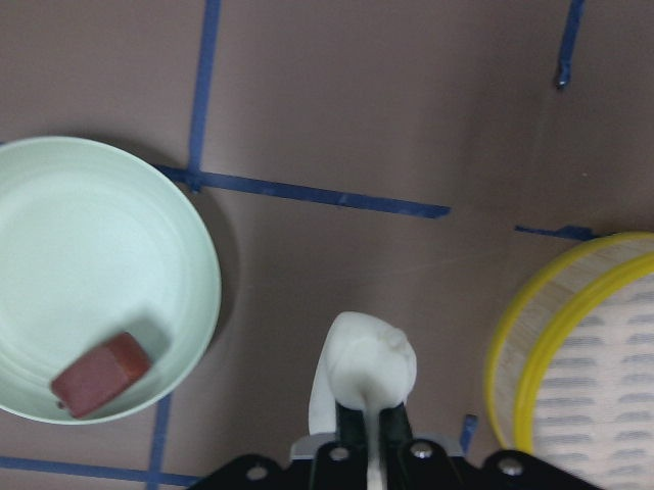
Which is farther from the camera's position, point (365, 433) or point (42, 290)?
point (42, 290)

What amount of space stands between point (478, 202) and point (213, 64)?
206 mm

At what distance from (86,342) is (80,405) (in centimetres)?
5.1

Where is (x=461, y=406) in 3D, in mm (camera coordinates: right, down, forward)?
(101, 130, 384)

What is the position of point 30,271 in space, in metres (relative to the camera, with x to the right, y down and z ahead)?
(-0.213, 0.018, 0.332)

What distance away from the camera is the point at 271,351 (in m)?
0.362

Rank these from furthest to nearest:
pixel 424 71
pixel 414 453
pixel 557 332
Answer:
1. pixel 424 71
2. pixel 557 332
3. pixel 414 453

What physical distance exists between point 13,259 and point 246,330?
0.550 ft

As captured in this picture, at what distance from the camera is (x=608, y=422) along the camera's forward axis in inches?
12.49

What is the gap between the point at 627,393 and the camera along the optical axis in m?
0.314

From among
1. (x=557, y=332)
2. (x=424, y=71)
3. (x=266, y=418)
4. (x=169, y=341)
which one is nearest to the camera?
(x=557, y=332)

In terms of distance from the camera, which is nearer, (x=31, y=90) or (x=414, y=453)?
(x=414, y=453)

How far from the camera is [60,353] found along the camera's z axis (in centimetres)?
34.5

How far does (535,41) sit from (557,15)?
0.069 ft

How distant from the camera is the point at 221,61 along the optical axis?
1.031 ft

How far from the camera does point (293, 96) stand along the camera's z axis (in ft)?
1.057

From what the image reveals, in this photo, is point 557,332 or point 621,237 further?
point 621,237

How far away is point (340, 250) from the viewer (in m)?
0.347

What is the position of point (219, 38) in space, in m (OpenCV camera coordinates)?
(-0.076, -0.135, 0.311)

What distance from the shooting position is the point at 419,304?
0.361 m

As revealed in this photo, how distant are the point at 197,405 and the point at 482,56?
327mm

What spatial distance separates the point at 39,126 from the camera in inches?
12.42

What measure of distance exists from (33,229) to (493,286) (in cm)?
33.1
